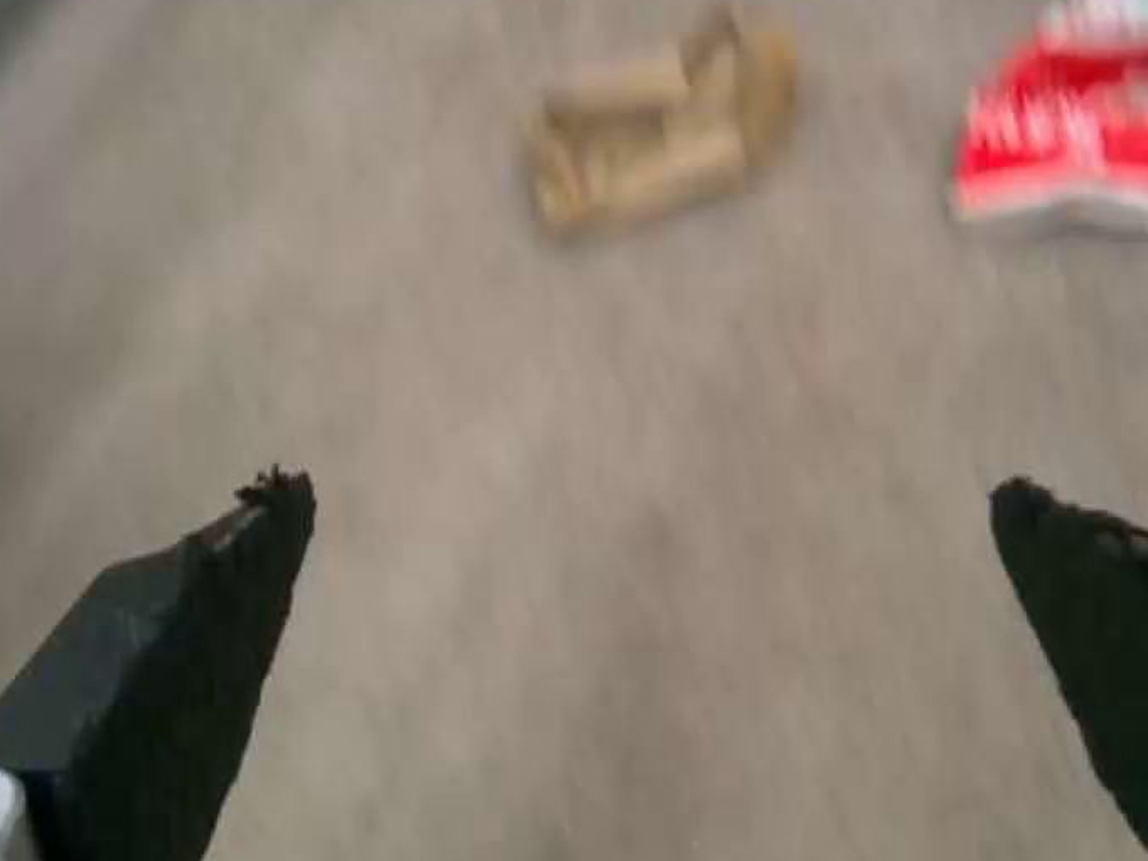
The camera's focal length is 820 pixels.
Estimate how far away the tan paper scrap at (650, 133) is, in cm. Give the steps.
True size ≈ 18.3 cm
Edges: (531, 191), (796, 63)
Size in the image = √((796 − 531)² + (191 − 63)²) = 294 px
Depth = focal length × true size / size in the image = 820 × 18.3 / 294 = 51.0 cm
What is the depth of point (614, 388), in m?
0.48
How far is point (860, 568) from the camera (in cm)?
41.4
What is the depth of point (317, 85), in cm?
64.8
